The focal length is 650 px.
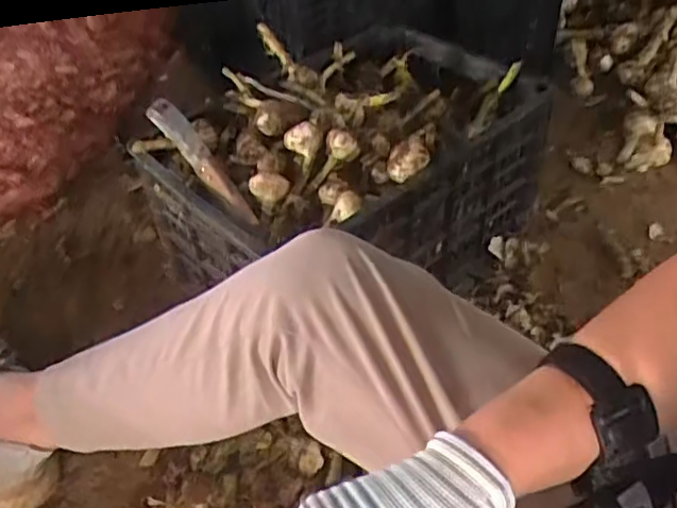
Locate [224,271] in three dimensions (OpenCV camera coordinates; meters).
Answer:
(-0.138, 0.021, 0.783)

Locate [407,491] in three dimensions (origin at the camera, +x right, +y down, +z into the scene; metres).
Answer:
(0.033, 0.112, 0.306)

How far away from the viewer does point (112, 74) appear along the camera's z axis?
103.9 centimetres

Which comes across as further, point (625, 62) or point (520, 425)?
point (625, 62)

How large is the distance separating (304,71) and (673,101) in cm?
68.3

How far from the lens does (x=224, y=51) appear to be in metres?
1.225

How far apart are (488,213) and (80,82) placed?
0.674 meters

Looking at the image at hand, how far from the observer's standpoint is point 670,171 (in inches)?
41.43

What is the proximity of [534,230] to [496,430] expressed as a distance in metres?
0.660

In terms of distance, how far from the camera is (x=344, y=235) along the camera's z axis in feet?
1.693

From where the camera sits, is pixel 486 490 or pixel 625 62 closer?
pixel 486 490

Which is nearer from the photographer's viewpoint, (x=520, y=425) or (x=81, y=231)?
(x=520, y=425)

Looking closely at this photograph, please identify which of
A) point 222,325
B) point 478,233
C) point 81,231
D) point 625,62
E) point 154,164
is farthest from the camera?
point 625,62

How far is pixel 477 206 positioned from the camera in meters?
0.851

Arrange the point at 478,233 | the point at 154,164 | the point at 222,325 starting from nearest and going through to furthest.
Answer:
the point at 222,325 < the point at 154,164 < the point at 478,233

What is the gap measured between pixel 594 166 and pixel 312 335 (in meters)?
0.717

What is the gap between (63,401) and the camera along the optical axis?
0.632m

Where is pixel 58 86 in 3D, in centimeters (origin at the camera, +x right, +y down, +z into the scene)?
(-42.4, -25.4, 98.0)

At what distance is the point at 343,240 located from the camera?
20.16 inches

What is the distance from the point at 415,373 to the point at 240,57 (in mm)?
914

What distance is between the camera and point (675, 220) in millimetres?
1000

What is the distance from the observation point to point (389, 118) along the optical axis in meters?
0.792

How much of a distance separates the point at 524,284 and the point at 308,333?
0.469m
